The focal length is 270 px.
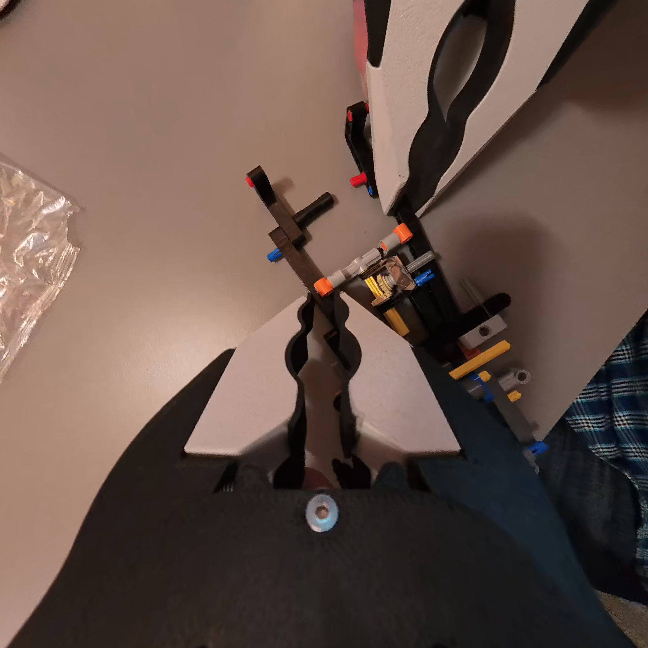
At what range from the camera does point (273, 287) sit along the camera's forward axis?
0.515 feet

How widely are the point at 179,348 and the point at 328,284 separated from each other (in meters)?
0.094

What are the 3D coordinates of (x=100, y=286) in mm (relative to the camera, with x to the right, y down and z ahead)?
(-130, -22, 158)

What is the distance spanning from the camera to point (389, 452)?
0.064 metres

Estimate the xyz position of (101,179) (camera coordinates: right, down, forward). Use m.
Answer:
(-0.128, -0.083, 0.157)

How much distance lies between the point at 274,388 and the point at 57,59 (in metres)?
0.233

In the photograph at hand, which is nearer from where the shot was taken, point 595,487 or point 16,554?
point 16,554

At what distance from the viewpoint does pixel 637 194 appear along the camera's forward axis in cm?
15.3

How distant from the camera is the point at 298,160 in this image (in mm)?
156

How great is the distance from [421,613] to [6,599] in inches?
10.45

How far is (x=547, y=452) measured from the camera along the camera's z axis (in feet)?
0.652

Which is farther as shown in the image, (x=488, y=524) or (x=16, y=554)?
(x=16, y=554)

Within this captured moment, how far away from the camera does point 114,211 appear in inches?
6.19

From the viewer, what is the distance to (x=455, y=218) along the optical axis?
15.5cm

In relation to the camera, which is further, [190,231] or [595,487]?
[595,487]

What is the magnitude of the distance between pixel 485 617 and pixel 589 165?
21.5 cm

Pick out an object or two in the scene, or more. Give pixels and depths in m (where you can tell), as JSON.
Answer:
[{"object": "crumpled clear plastic bag", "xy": [31, 245]}, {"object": "beige table", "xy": [140, 123], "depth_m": 0.156}]

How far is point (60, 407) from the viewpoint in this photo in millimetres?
159
